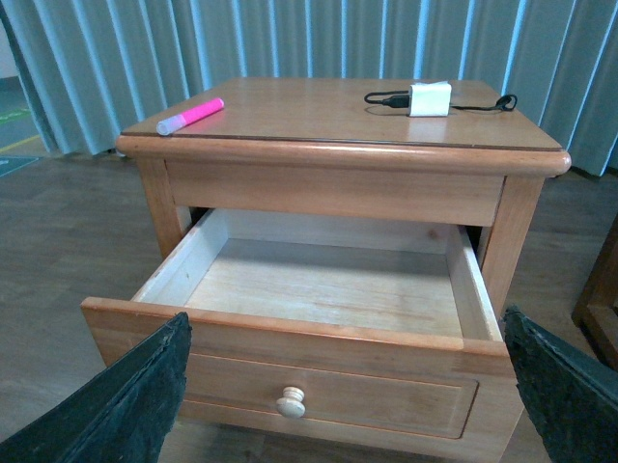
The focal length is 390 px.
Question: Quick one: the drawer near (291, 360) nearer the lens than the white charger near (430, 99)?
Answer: yes

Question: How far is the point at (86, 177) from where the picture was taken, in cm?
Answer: 164.9 centimetres

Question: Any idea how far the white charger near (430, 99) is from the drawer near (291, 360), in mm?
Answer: 347 millimetres

